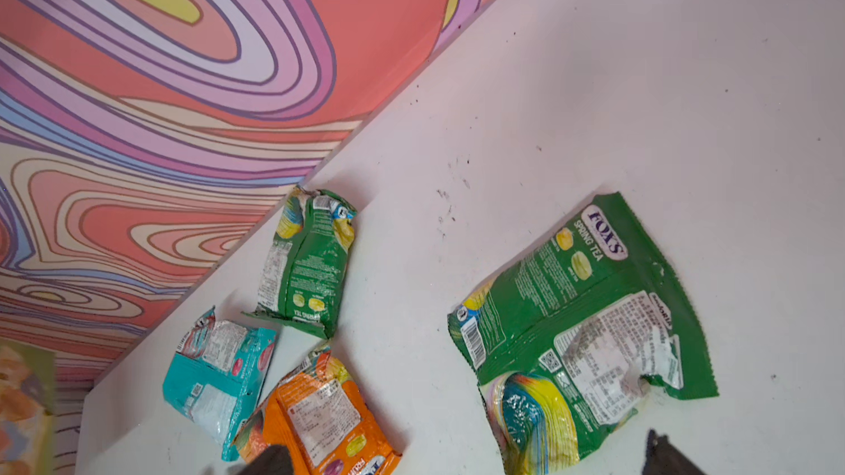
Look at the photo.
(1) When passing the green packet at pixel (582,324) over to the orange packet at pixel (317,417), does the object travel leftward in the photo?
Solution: yes
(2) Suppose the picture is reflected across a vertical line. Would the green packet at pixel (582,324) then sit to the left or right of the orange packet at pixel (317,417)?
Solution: left
